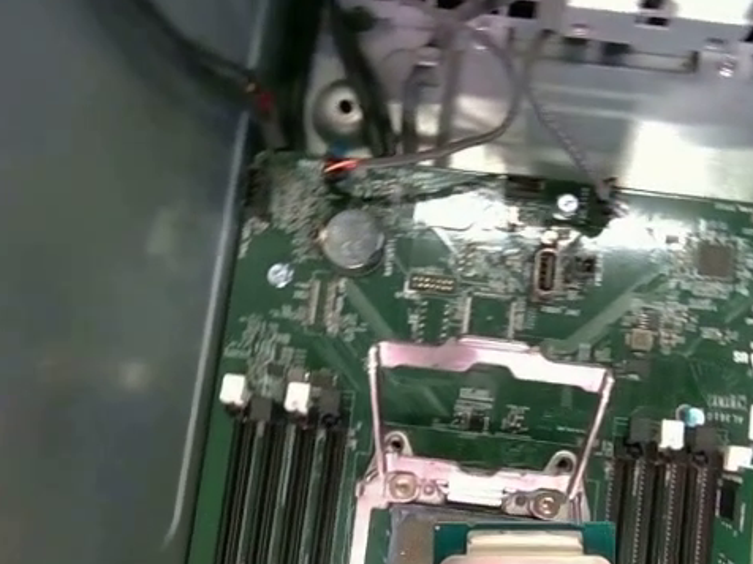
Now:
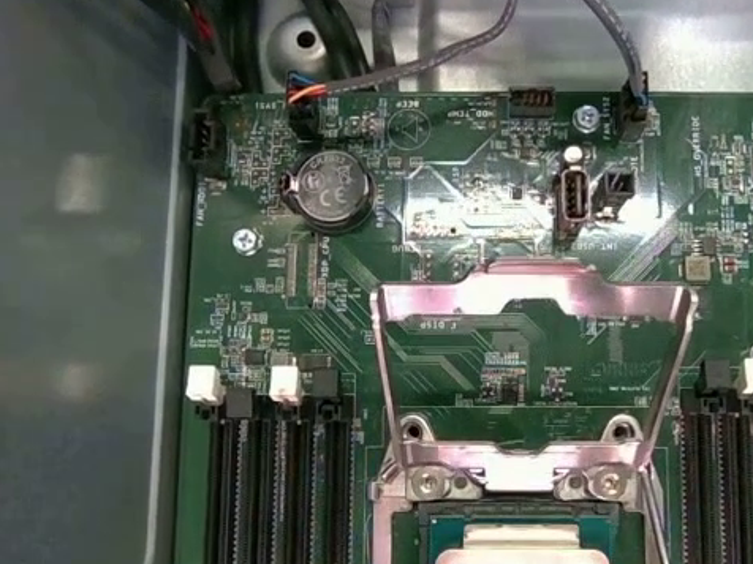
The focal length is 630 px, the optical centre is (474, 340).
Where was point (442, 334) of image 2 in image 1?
[428, 368]
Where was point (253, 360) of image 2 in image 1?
[274, 372]
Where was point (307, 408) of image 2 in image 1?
[313, 417]
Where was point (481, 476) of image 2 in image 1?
[445, 487]
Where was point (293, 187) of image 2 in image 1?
[321, 236]
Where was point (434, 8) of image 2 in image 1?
[455, 91]
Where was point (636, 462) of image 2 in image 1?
[568, 491]
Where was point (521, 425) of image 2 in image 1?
[482, 450]
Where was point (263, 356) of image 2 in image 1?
[282, 370]
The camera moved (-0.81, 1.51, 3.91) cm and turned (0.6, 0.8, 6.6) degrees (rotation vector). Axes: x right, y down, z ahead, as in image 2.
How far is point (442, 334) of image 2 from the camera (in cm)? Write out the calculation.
In image 1: (428, 368)
Lens distortion: small
Without the rotation = (428, 368) rotated by (-0.6, -0.8, -6.6) degrees = (423, 380)
Disparity in y = 380 - 334 = 46 px
Pixels from centre = 380 - 340 = 40 px
Depth = (focal length * move down - pixels from centre * move ahead) / disparity = (630 * 1.51 - 40 * 3.91) / 46 = (951.3 - 156.4) / 46 = 794.9 / 46 = 17.3 cm
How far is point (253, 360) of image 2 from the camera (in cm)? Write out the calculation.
In image 1: (274, 372)
Lens distortion: small
Without the rotation = (274, 372) rotated by (-0.6, -0.8, -6.6) degrees = (270, 402)
Disparity in y = 402 - 360 = 42 px
Pixels from centre = 402 - 340 = 62 px
Depth = (focal length * move down - pixels from centre * move ahead) / disparity = (630 * 1.51 - 62 * 3.91) / 42 = (951.3 - 242.42) / 42 = 708.88 / 42 = 16.9 cm
